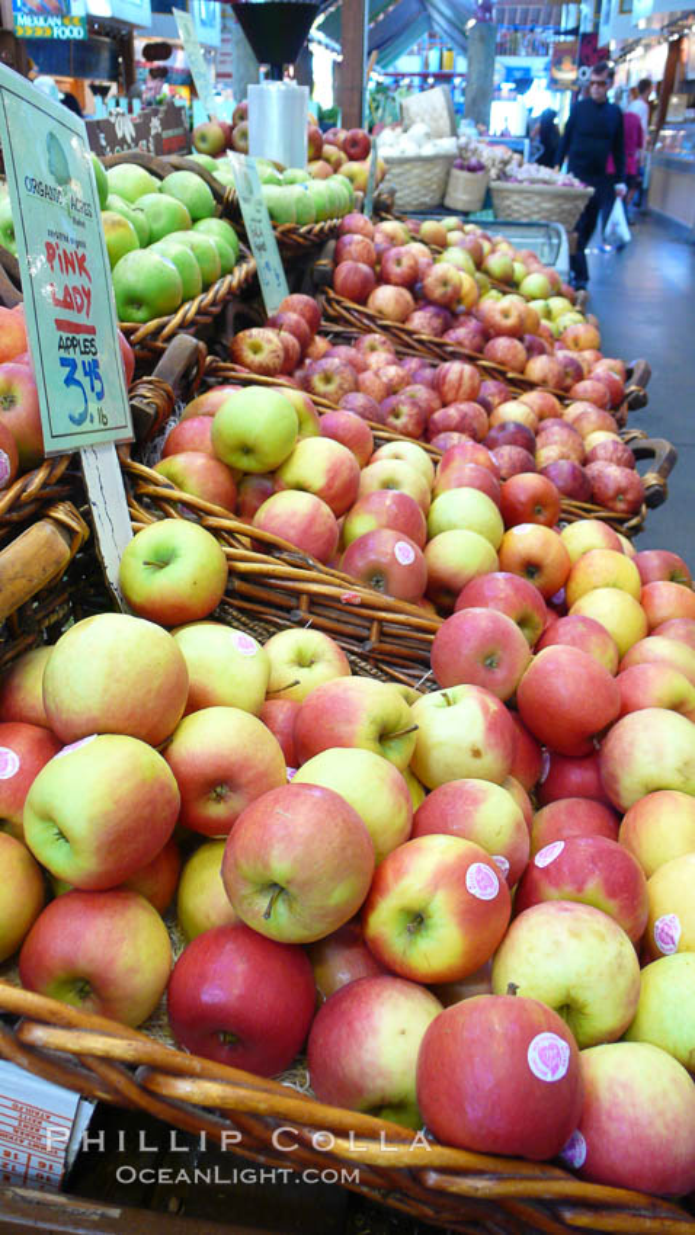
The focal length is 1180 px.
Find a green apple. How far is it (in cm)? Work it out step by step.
Position in the image: (204, 892)
Opposite edges: (199, 933), (207, 841)
Apparent size = √((207 − 199)² + (933 − 841)²) = 92 px
Actual size ≈ 5.5 cm
Depth = focal length × actual size ÷ apparent size = 1180 × 5.5 ÷ 92 = 70.5 cm
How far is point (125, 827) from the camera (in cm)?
66.5
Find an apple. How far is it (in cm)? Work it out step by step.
Position in the image: (508, 1072)
Opposite edges: (428, 1029), (575, 1128)
Apparent size = √((575 − 428)² + (1128 − 1029)²) = 177 px
Actual size ≈ 9.2 cm
Depth = focal length × actual size ÷ apparent size = 1180 × 9.2 ÷ 177 = 61.3 cm
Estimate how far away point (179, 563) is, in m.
0.818
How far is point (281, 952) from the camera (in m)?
0.671
